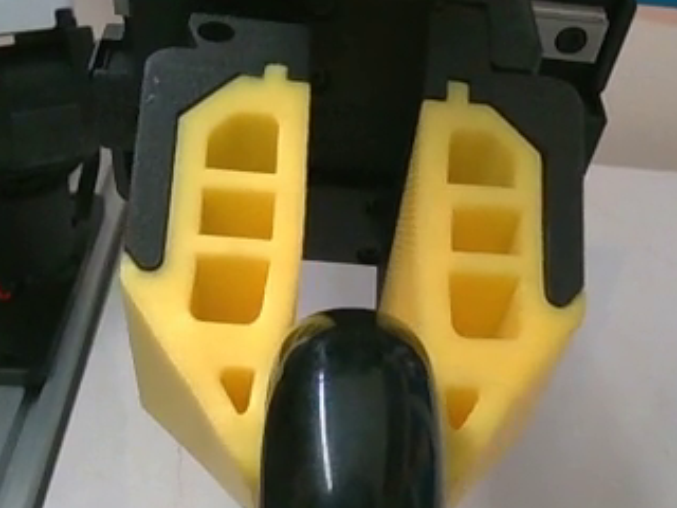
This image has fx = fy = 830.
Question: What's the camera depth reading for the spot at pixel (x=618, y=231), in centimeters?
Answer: Seen from the camera, the spot at pixel (x=618, y=231) lies at a depth of 63.5 cm.

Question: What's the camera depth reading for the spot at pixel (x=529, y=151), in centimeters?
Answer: Seen from the camera, the spot at pixel (x=529, y=151) lies at a depth of 13.0 cm.

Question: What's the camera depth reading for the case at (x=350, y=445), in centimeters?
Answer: Seen from the camera, the case at (x=350, y=445) lies at a depth of 8.1 cm.

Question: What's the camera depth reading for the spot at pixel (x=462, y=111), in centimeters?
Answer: Seen from the camera, the spot at pixel (x=462, y=111) lies at a depth of 13.2 cm.

